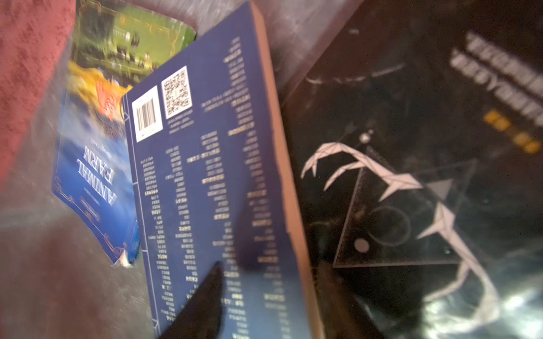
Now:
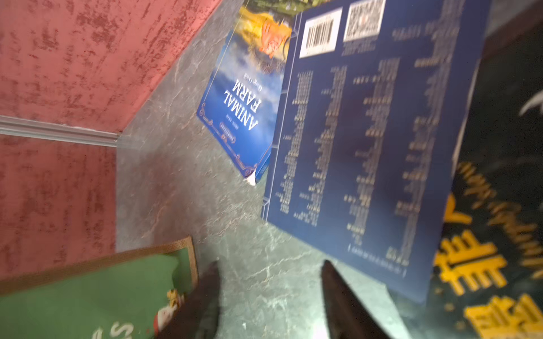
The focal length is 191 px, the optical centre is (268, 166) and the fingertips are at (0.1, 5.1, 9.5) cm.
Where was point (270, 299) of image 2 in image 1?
out of view
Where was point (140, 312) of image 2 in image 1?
out of view
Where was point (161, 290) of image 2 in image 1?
out of view
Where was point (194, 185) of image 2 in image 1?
[78, 271]
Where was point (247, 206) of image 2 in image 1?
[132, 289]
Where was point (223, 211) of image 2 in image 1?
[112, 298]
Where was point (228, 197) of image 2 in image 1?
[113, 280]
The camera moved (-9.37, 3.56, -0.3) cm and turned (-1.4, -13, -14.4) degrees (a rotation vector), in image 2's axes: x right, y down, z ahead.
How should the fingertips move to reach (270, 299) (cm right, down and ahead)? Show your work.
Same point in image 1: out of view, so can't triangulate
Estimated depth ≈ 20.5 cm
Right of the camera ≈ 0.2 cm
Down from the camera ≈ 13.4 cm
Offset = (right, down, depth) - fingertips = (0.2, 13.4, 20.5) - (0.1, 5.1, 9.5) = (0.1, 8.3, 11.0) cm
Would closing now pinch that exact spot? no
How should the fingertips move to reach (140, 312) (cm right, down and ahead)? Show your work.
Same point in image 1: out of view, so can't triangulate
Estimated depth ≈ 22.4 cm
Right of the camera ≈ -15.1 cm
Down from the camera ≈ 16.0 cm
Offset = (right, down, depth) - fingertips = (-15.1, 16.0, 22.4) - (0.1, 5.1, 9.5) = (-15.2, 10.9, 12.9) cm
Would closing now pinch that exact spot? no
